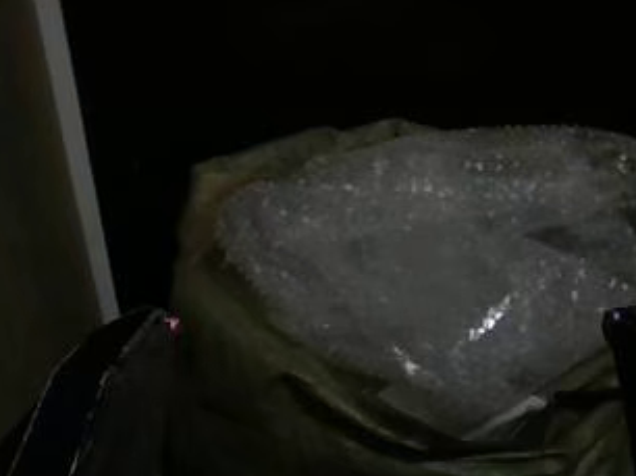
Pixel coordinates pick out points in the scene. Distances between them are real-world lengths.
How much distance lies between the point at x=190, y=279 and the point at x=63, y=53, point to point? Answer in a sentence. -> The vector from the point at x=190, y=279 to the point at x=63, y=53 has a length of 30.0 centimetres.
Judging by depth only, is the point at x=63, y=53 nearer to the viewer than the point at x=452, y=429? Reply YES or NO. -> NO
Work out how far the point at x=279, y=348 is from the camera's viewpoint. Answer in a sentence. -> The range from the camera to the point at x=279, y=348 is 70.6 centimetres.
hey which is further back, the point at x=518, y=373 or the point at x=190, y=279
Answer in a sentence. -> Between the point at x=518, y=373 and the point at x=190, y=279, the more distant from the lens is the point at x=190, y=279.
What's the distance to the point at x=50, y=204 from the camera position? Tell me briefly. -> The camera depth at the point at x=50, y=204 is 86.1 centimetres.
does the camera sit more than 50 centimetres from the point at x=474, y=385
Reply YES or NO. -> YES
